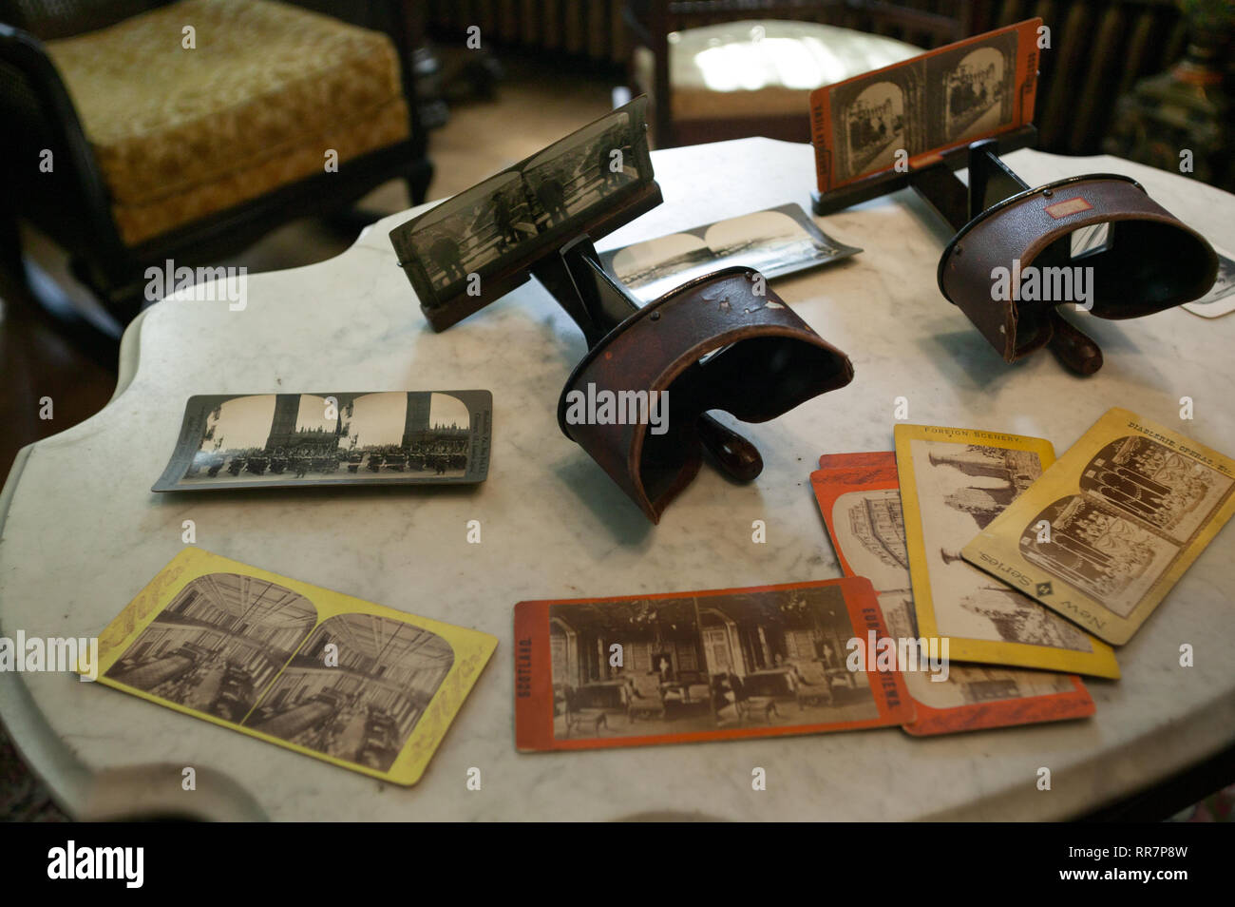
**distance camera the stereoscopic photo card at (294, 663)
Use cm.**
59.5

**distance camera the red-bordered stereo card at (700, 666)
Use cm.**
58.8

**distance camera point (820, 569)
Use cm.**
63.1

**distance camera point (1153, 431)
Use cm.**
69.0

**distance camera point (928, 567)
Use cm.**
62.5

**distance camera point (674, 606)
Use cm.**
61.3

